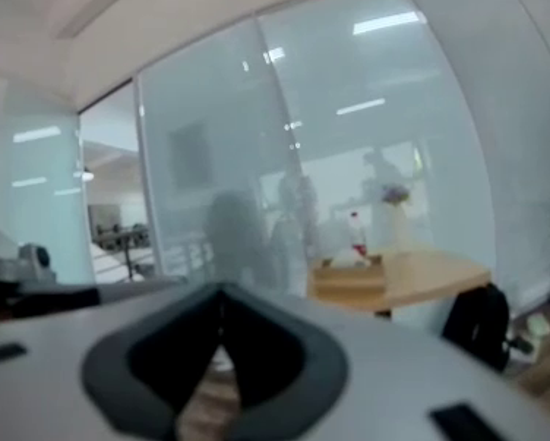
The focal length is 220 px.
Depth reading at the spot at pixel (299, 32) in meters? -> 1.110
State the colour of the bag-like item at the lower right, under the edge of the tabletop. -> The bag-like item is black.
Please report the distance between the lens and the bottle at pixel (356, 233). Answer in meters. -> 0.952
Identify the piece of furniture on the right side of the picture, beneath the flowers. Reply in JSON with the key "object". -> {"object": "table"}
Tell me the distance from the camera to the point at pixel (350, 279). Answer in meters. -> 0.724
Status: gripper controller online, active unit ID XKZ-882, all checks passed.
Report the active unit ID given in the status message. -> The active unit ID is XKZ-882.
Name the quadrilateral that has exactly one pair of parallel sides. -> a trapezoid (trapezium)
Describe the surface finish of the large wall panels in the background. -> smooth, glossy and reflective
